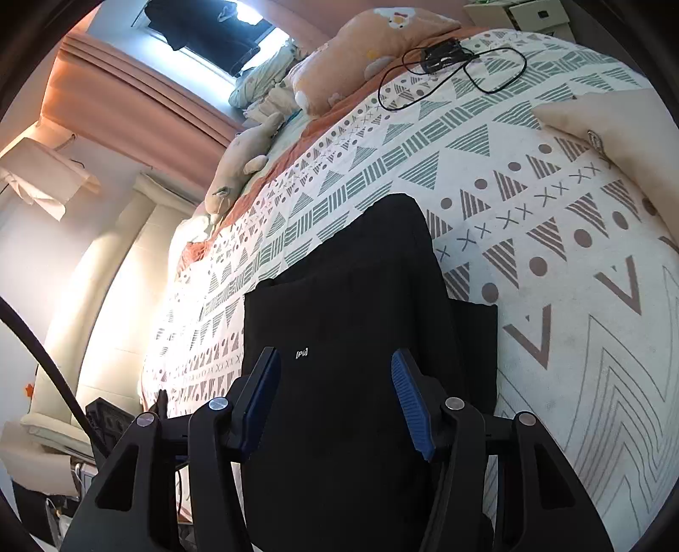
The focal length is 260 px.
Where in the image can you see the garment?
(361, 297)

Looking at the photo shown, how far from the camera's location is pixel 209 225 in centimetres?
130.1

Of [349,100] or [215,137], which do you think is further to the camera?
[215,137]

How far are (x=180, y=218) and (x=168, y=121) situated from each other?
27.47 inches

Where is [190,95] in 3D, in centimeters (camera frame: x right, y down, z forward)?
(-83.8, -110.8, 103.7)

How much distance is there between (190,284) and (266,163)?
64.3cm

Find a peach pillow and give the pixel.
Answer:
(374, 55)

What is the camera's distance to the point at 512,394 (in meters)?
0.163

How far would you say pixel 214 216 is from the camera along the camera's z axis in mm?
1135

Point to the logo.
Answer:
(301, 353)

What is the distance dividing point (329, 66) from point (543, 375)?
1.009 meters

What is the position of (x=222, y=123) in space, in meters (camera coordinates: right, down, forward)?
(-0.657, -0.951, 1.205)

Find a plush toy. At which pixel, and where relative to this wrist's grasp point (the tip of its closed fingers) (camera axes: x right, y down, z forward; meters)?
[242,166], offset (-0.451, -0.623, 0.980)

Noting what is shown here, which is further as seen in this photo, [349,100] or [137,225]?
[137,225]

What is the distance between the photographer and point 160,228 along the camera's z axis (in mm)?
1443

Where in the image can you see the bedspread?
(552, 255)

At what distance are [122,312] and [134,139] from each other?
1.100 meters

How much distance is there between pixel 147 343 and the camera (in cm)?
107.6

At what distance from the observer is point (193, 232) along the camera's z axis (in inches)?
50.61

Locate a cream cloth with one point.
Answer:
[615, 132]

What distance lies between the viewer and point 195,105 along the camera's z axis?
1067 mm

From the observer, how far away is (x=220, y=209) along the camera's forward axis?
1.107 m

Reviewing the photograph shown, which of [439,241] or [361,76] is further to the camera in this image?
[361,76]
